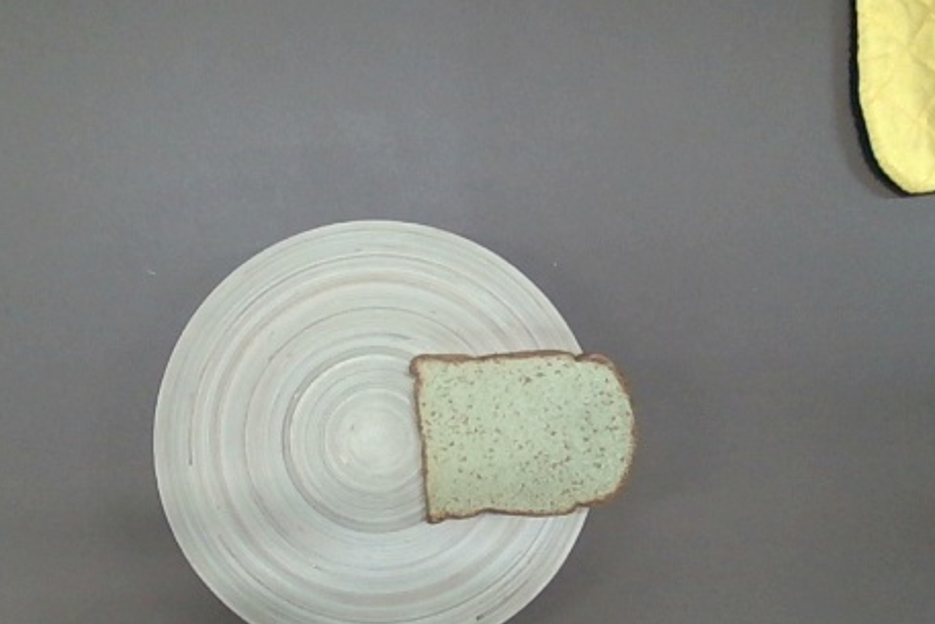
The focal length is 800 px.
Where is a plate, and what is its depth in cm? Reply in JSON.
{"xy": [285, 438], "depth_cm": 55.5}
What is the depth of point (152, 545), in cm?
57.3
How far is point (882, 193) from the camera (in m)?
0.559
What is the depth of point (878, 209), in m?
0.560
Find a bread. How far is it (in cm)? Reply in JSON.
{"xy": [526, 432], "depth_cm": 52.4}
